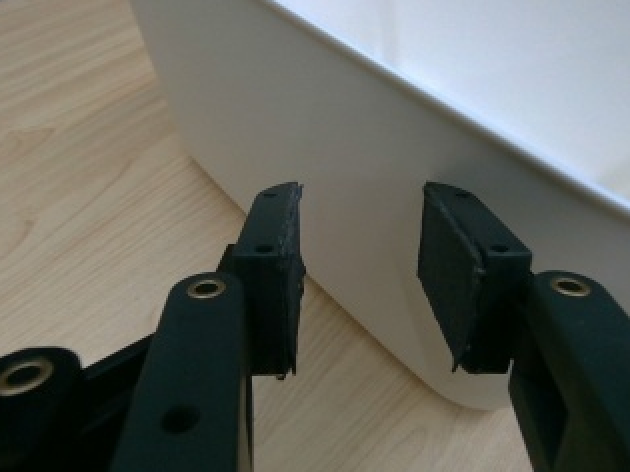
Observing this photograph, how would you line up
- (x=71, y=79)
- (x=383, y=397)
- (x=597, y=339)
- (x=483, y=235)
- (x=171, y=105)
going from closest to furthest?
1. (x=597, y=339)
2. (x=483, y=235)
3. (x=383, y=397)
4. (x=171, y=105)
5. (x=71, y=79)

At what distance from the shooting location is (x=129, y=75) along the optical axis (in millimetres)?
331

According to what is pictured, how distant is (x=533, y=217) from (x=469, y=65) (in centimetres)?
23.2

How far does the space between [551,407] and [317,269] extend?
0.149m

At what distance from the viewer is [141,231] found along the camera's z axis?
9.86 inches

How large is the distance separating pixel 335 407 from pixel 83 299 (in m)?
0.138

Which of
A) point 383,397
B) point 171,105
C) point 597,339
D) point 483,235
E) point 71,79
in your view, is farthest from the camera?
point 71,79

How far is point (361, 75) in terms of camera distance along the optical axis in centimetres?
10.3

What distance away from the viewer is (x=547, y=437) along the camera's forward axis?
0.222 ft

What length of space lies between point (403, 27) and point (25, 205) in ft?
0.876

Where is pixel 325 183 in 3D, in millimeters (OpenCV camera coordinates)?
(4, -20, 164)

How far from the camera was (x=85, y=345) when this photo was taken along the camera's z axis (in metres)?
0.211

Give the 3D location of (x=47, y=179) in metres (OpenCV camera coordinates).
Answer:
(-0.164, -0.035, 0.273)

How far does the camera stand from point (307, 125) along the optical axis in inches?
5.82

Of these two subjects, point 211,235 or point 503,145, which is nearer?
point 503,145

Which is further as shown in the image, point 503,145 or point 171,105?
point 171,105

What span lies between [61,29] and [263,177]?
0.283m

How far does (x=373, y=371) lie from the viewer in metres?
0.206

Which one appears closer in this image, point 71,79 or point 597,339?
point 597,339

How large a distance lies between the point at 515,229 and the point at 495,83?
0.220 m

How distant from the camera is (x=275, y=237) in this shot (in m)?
0.086

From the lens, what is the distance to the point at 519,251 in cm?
7.6

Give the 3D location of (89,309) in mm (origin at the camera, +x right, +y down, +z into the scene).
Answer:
(-113, 37, 222)
